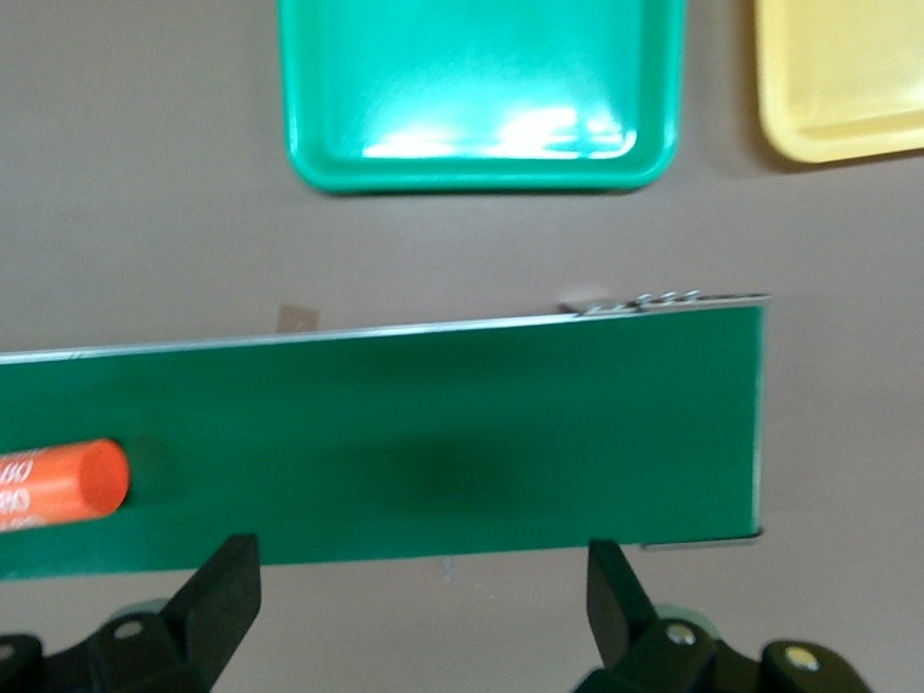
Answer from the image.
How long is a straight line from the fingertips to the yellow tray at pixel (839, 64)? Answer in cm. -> 41.0 centimetres
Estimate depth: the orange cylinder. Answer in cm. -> 32.2 centimetres
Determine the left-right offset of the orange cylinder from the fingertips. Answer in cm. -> 21.5 centimetres to the left
